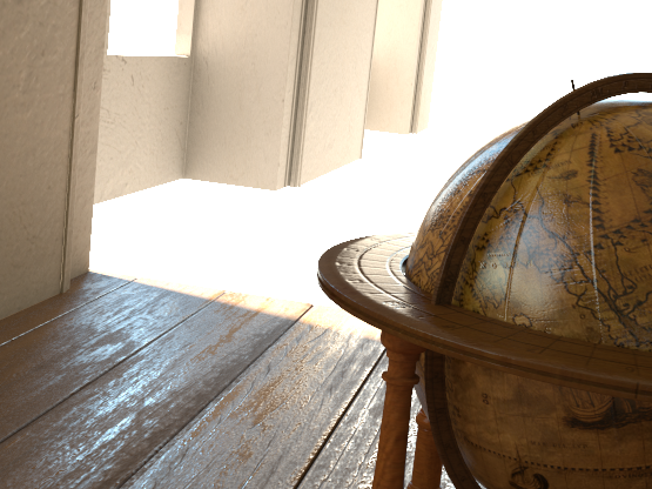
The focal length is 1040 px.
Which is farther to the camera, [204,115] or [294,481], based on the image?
[204,115]

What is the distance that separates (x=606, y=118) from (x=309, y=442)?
2150 millimetres

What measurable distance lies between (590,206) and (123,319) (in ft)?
11.8

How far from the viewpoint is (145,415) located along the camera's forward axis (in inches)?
154

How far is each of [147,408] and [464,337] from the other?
8.13ft

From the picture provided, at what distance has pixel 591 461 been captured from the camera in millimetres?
1828

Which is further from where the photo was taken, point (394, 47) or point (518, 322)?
point (394, 47)

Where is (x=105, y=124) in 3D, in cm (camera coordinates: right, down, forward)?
(-169, -92, 799)

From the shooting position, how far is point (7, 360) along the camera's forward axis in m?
4.35

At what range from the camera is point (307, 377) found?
14.8 feet

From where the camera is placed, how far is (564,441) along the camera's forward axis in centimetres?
183

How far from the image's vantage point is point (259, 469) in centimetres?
353

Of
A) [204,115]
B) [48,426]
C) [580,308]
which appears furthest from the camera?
[204,115]

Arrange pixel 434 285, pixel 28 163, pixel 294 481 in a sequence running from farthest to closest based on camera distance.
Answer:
pixel 28 163
pixel 294 481
pixel 434 285

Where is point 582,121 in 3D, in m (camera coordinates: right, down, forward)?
(0.49, -0.24, 1.97)

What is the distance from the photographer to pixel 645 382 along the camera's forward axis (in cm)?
157

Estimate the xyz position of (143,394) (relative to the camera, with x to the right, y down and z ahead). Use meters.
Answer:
(-0.71, 0.58, 4.12)

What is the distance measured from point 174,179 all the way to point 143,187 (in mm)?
705

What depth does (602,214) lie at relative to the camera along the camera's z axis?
1.80 m

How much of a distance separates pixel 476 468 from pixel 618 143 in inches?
26.9

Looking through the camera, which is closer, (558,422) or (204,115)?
(558,422)

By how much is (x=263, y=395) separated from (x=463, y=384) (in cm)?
238

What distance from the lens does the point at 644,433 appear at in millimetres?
1775
